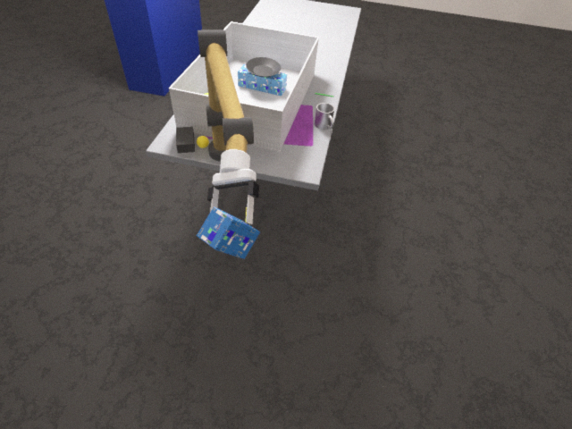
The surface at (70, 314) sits 5.1 ft from the camera.
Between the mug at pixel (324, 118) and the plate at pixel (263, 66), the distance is 1.3 ft.
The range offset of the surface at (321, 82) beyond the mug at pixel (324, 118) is 0.9 ft.
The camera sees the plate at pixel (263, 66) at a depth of 5.3 ft.
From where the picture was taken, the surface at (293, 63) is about 5.7 ft away.
